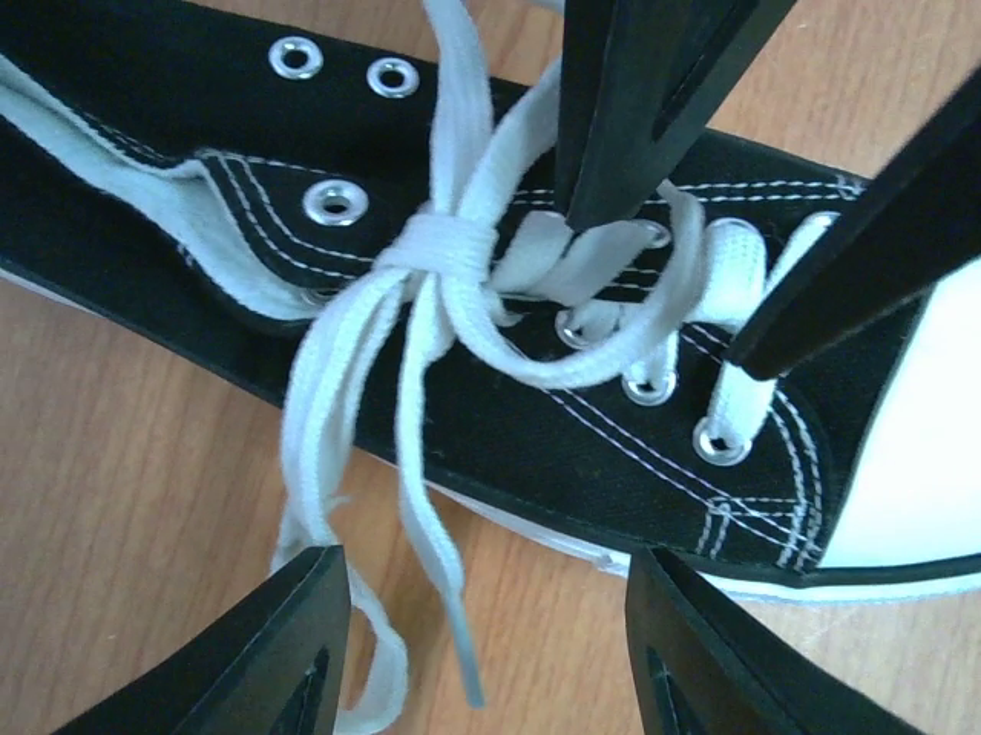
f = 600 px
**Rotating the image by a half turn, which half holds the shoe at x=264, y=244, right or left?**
Right

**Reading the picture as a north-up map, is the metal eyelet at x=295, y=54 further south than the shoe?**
No

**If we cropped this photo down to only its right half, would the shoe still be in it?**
No

